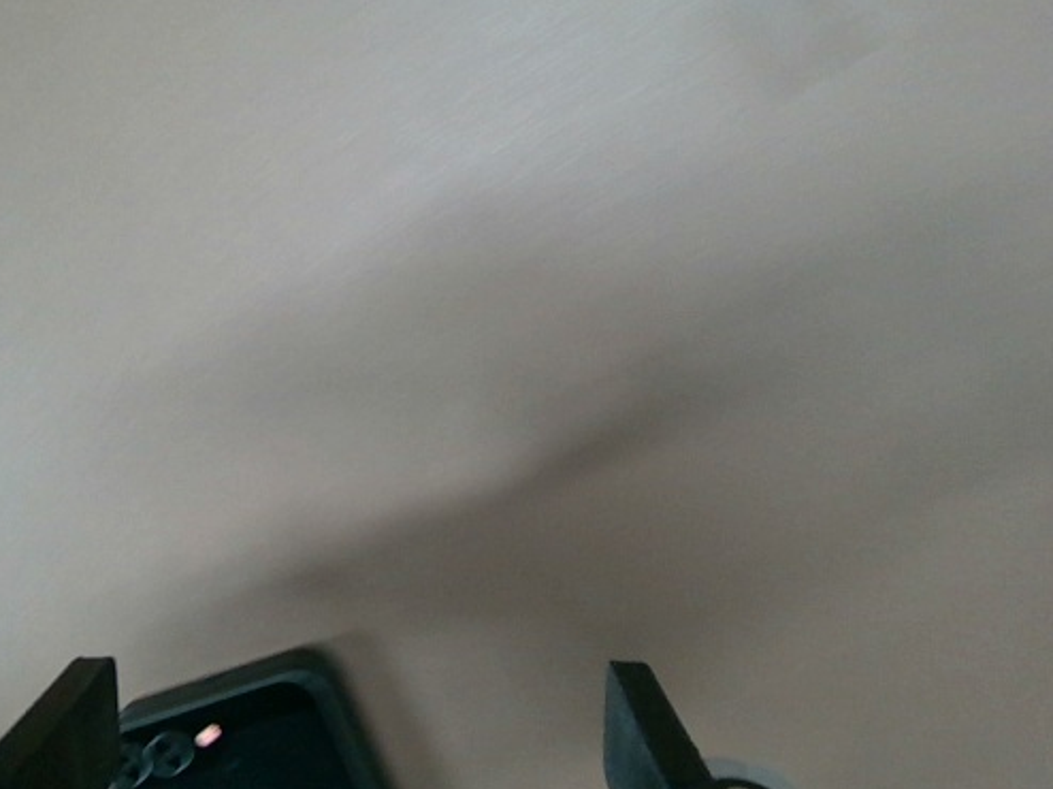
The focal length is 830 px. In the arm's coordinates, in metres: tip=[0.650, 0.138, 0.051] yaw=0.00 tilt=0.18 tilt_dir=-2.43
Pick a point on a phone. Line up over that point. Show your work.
Phone: at (250, 768)
Spot straight below the gripper: (407, 552)
Offset right in the image ~ -0.042 m
Offset up in the image ~ -0.056 m
Image right, in the arm's axes = (cos(yaw), sin(yaw)) = (cos(0.00), sin(0.00)) = (1.000, 0.000)
Image up, in the arm's axes = (-sin(yaw), cos(yaw)) = (0.000, 1.000)
Move = offset right * image right + offset up * image up = -0.042 * (1.000, 0.000) + (-0.056) * (0.000, 1.000) = (-0.042, -0.056) m
Goal = tip + move = (0.650, 0.138) + (-0.042, -0.056) = (0.608, 0.082) m
Distance to move = sqrt((-0.042)**2 + (-0.056)**2) = 0.070 m
Lined up before moving (within 0.02 m)? 0.070 >= 0.02, so no
